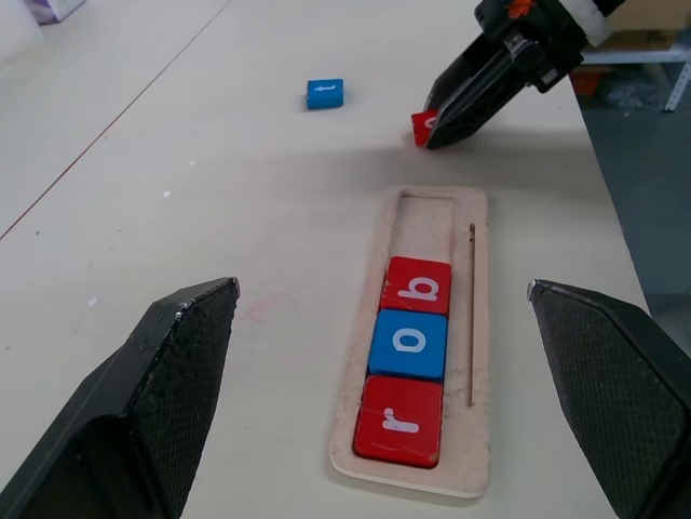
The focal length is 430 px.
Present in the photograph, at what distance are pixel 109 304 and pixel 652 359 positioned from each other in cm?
22.3

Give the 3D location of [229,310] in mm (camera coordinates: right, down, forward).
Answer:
(-26, 10, 94)

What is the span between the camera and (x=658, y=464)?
6.2cm

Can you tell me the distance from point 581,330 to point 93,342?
203mm

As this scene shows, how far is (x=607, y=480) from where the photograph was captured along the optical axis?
0.244 ft

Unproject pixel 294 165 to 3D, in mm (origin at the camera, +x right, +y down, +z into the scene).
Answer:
(-34, -65, 281)

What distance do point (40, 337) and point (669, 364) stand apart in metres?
0.241

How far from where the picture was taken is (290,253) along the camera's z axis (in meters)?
0.227

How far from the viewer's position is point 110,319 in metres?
0.206

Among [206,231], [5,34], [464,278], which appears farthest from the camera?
[5,34]

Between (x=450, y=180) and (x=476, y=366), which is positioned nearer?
(x=476, y=366)

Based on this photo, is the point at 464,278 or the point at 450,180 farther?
the point at 450,180

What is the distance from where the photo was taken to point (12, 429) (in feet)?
0.560

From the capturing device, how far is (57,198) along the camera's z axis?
278mm

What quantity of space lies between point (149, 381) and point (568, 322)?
3.01 inches

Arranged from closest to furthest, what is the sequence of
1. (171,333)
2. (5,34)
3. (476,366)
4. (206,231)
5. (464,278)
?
(171,333)
(476,366)
(464,278)
(206,231)
(5,34)

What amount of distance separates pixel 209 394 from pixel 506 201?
21.0 centimetres

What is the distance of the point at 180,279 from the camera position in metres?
0.220

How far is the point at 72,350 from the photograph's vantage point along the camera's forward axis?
7.71 inches

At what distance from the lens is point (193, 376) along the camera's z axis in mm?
75

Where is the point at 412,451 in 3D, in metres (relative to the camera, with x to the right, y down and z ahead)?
(0.024, 0.066, 0.150)

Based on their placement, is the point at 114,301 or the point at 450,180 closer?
the point at 114,301

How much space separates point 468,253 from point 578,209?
76mm
